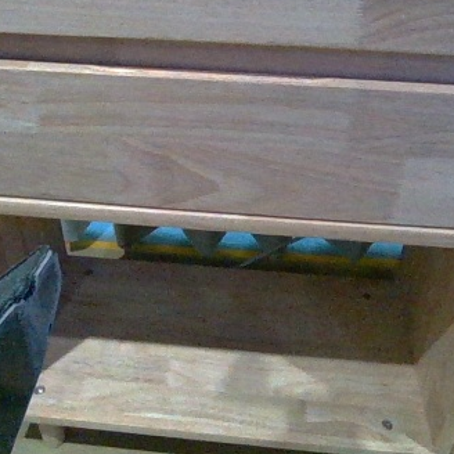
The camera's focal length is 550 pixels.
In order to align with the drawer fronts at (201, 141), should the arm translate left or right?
Going by the photo, left.
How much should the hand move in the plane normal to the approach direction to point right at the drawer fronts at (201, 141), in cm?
You'd move 3.0 centimetres left and 14.4 centimetres down.
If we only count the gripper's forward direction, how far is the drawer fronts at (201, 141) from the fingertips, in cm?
31.6 centimetres in the pointing direction.
